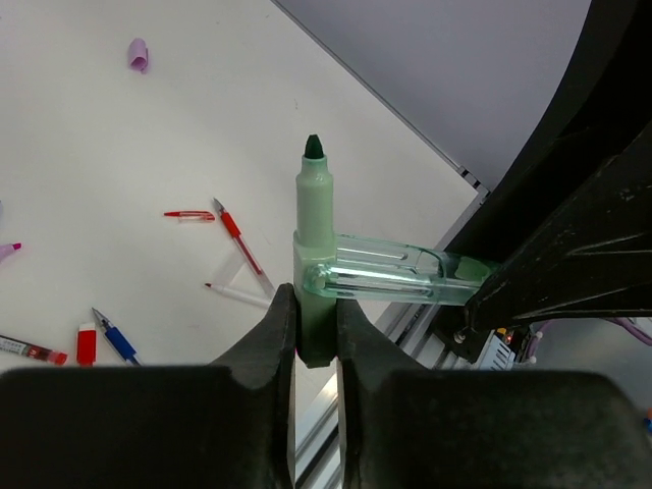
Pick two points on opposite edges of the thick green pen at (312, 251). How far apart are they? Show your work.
Actual span ≈ 1.3 cm
Opposite edges: (293, 251), (335, 251)
Span in pixels = 335 - 293 = 42 px
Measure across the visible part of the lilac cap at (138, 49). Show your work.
Actual span ≈ 4.1 cm
Opposite edges: (138, 38), (138, 70)
Span in pixels = 70 - 38 = 32 px
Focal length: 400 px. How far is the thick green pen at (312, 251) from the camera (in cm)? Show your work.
Depth = focal length × actual span / span in pixels = 400 × 1.3 / 42 = 12.4 cm
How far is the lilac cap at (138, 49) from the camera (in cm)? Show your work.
Depth = focal length × actual span / span in pixels = 400 × 4.1 / 32 = 51.2 cm
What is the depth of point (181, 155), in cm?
46.2
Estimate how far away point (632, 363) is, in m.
0.614
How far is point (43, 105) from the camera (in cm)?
41.9
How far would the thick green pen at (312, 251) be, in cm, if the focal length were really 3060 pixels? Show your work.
Depth = focal length × actual span / span in pixels = 3060 × 1.3 / 42 = 94.7 cm
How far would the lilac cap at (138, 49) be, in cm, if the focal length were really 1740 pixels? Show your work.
Depth = focal length × actual span / span in pixels = 1740 × 4.1 / 32 = 222.9 cm
